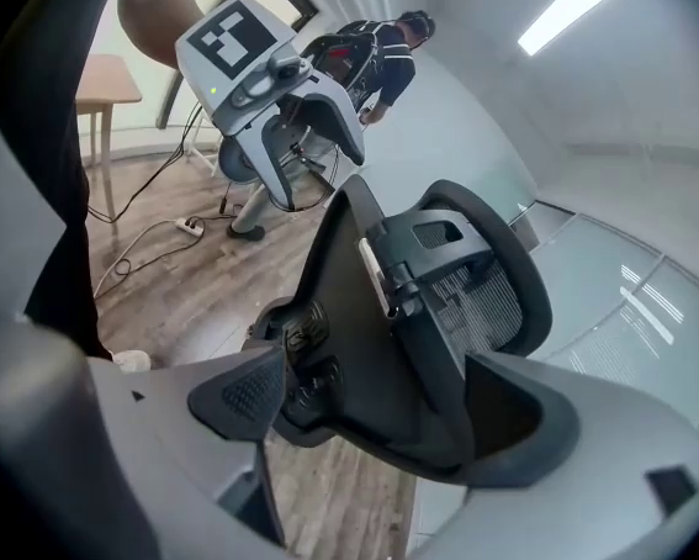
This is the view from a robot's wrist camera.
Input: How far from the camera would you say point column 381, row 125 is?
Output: 78.1 inches.
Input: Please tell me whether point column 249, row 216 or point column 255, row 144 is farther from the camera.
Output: Point column 249, row 216.
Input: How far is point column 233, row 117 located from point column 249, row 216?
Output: 48.9 inches.
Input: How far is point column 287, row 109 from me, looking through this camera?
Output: 5.8 inches.
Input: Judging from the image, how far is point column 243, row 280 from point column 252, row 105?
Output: 45.1 inches.
